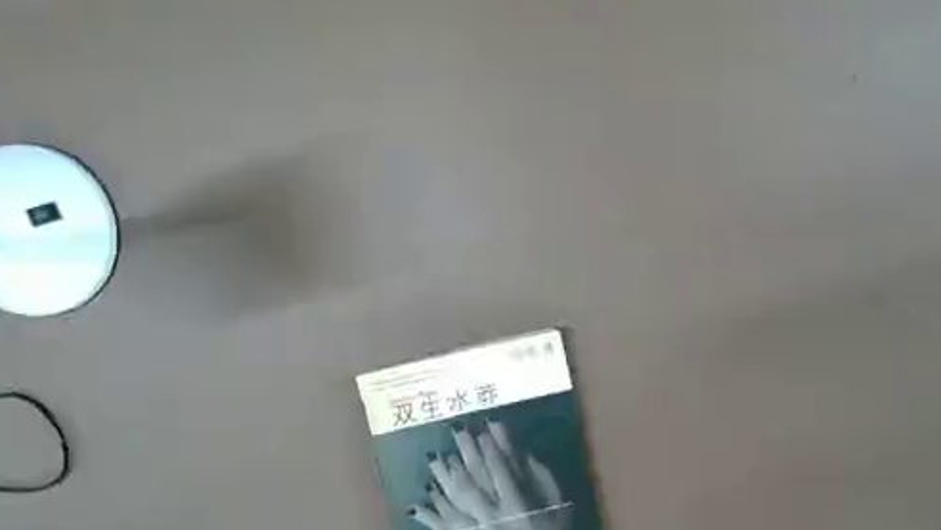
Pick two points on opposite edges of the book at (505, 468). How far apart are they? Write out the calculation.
Real span ≈ 16.6 cm
Edge pixels: (386, 497), (587, 449)
Span in the image = √((587 - 386)² + (497 - 449)²) = 207 px
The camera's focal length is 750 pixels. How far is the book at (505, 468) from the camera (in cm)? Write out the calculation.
Depth = focal length × real span / span in the image = 750 × 16.6 / 207 = 60.1 cm
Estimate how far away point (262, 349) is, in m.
0.618
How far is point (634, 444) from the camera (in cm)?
62.2
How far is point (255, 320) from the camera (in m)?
0.615
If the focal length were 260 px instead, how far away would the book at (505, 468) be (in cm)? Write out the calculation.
Depth = focal length × real span / span in the image = 260 × 16.6 / 207 = 20.9 cm
